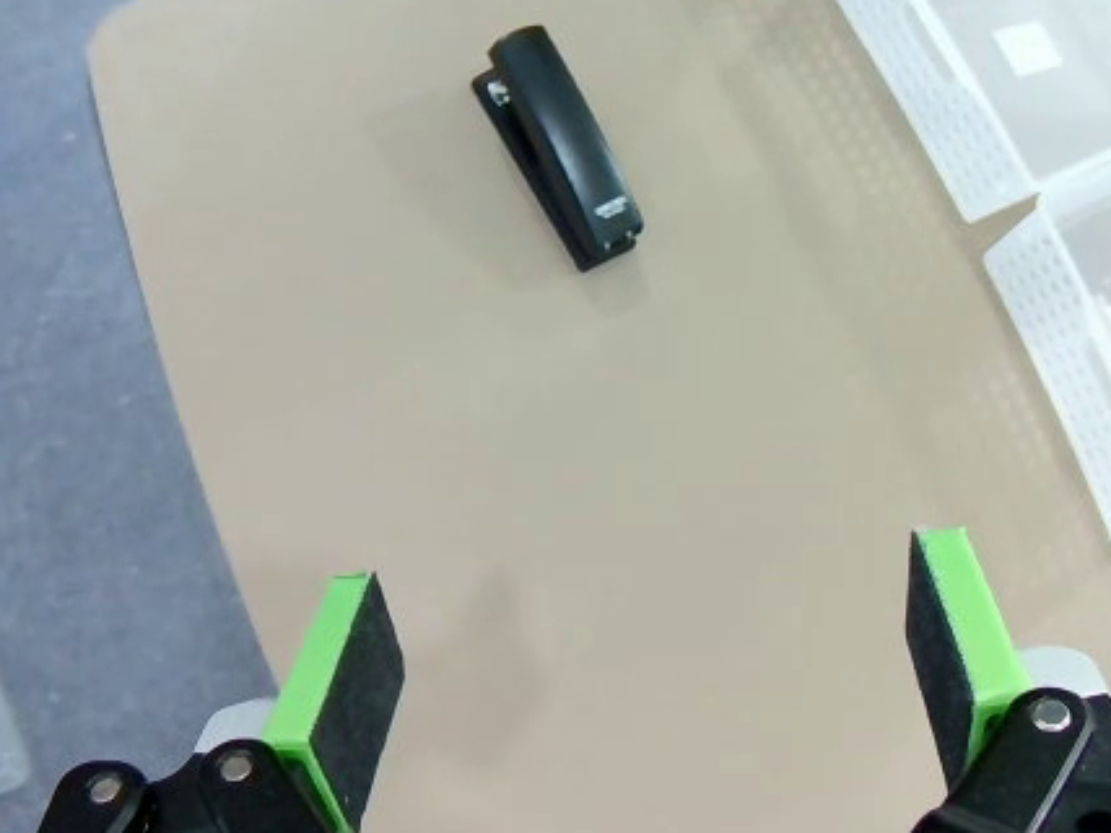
- Tell me the actual length of the black stapler at (528, 89). Give it in centimeters. Return JSON.
- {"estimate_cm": 11.7}
